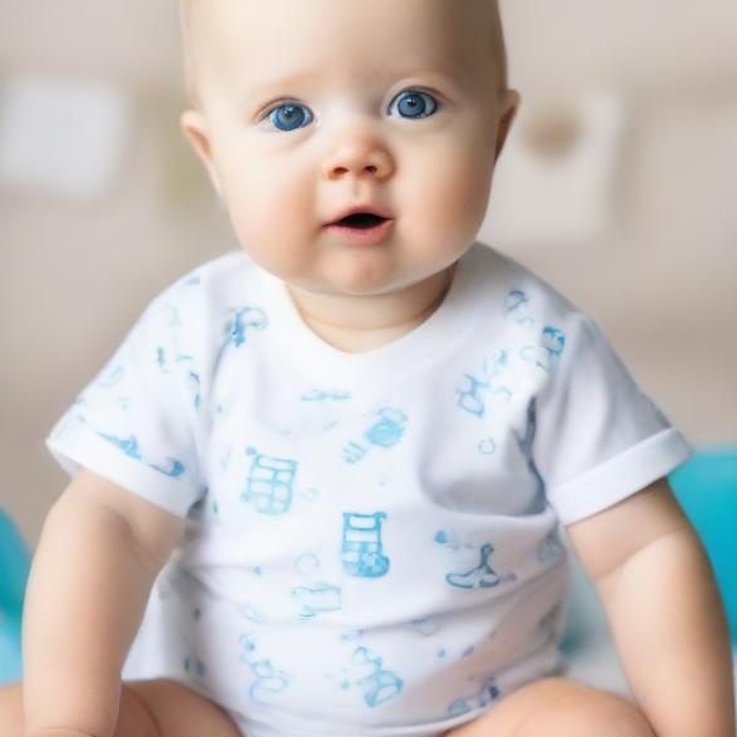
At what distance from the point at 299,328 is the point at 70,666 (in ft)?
0.77

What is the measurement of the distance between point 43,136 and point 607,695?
4.62 ft

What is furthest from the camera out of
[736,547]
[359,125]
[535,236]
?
[535,236]

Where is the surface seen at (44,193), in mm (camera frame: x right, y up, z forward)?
(-374, 203, 2307)

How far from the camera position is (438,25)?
3.45 ft

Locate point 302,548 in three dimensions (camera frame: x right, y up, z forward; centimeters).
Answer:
(-4, -10, 110)

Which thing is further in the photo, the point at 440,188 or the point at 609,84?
the point at 609,84

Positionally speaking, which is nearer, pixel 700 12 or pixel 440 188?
pixel 440 188

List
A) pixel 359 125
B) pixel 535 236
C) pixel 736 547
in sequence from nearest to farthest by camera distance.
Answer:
pixel 359 125, pixel 736 547, pixel 535 236

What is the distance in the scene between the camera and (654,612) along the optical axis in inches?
43.4

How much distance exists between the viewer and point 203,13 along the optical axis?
1.09 meters

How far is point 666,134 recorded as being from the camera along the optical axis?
89.2 inches

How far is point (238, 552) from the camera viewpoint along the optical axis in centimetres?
112

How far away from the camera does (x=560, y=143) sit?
7.36ft

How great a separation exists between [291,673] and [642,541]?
21cm

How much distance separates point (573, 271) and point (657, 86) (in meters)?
0.23

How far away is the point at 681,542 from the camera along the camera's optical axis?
111cm

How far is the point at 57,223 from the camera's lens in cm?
232

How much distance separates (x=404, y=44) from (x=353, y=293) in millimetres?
136

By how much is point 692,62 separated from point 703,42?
0.09ft

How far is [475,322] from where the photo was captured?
1.14 metres

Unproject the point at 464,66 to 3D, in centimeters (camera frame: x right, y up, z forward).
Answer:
(5, 16, 106)

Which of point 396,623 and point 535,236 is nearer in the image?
point 396,623
